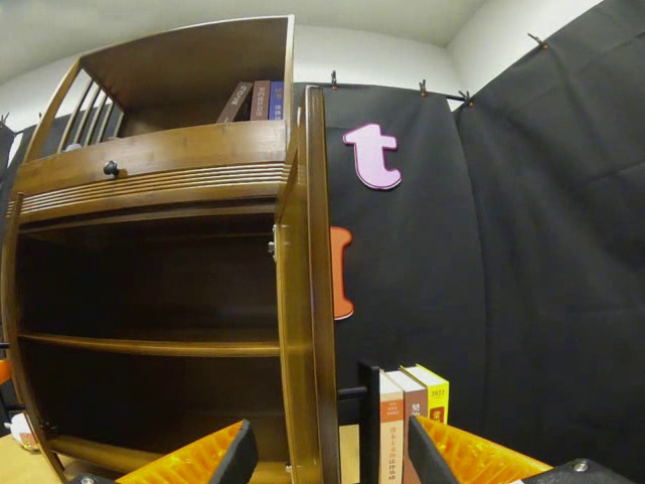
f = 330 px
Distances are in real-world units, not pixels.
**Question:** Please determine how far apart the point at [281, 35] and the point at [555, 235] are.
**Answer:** About 36.4 in.

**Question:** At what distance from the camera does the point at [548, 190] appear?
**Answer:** About 30.2 in.

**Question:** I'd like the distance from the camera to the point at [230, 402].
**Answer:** About 26.9 in.

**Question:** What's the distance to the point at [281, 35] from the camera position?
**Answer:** About 24.0 in.

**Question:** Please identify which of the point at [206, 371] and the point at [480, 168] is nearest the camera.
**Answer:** The point at [206, 371].

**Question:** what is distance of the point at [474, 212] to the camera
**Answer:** About 39.5 in.

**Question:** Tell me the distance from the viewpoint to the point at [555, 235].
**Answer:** About 28.8 in.

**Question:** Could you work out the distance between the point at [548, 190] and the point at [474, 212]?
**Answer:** About 11.4 in.

